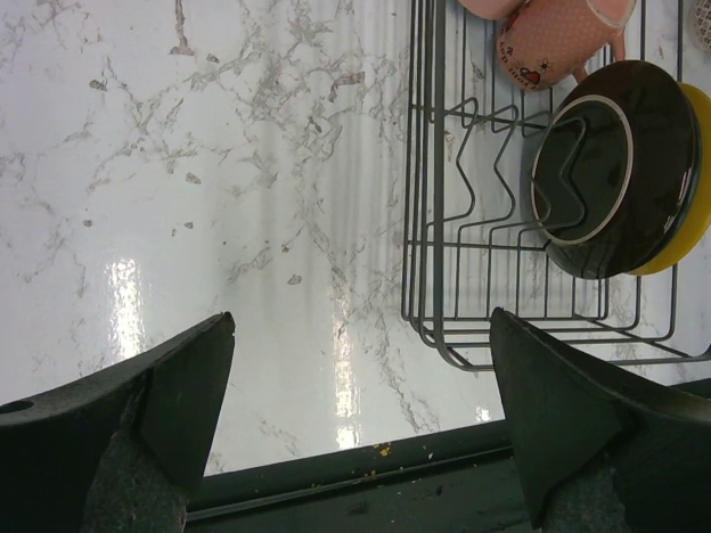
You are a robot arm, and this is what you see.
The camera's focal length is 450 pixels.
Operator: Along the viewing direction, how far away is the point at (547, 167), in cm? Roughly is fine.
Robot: About 36 centimetres
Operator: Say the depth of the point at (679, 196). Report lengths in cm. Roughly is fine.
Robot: About 27 centimetres
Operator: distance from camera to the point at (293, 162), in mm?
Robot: About 345 millimetres
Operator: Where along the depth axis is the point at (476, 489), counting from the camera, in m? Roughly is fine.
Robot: About 0.39 metres
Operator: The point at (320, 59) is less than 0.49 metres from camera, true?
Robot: Yes
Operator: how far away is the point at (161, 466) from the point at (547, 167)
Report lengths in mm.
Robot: About 351 millimetres
